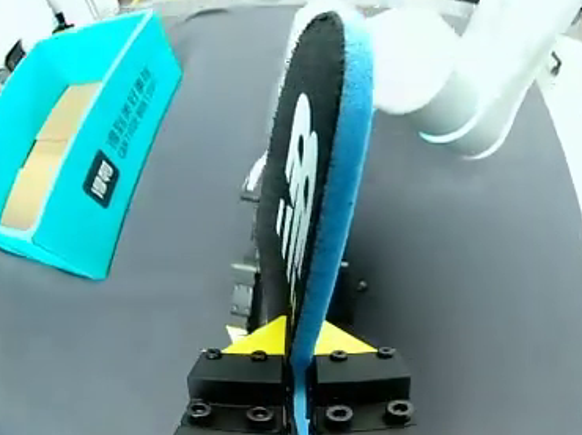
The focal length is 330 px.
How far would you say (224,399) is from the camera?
0.260ft

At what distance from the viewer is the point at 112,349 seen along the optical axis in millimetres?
341

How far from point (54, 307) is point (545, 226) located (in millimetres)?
682

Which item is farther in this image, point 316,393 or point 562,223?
point 562,223

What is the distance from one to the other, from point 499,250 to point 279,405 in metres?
0.380

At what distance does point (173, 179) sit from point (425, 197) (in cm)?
33.1

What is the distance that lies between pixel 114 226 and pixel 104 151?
0.324 ft

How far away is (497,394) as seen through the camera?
0.285 m

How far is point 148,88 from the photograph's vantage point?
430 mm

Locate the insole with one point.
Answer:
(312, 168)

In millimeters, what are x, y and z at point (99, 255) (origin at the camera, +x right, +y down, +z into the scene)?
(-240, 51, 367)

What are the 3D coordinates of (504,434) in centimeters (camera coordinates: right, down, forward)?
(24.0, 25.8, 26.3)

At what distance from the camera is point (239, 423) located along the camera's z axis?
0.071 meters

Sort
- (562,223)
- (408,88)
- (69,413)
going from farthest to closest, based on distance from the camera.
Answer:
(562,223) → (69,413) → (408,88)

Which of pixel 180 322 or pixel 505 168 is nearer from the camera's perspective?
pixel 180 322

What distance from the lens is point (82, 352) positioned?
1.113 feet

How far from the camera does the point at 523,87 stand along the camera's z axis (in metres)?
0.249

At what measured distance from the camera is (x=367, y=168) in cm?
41.5
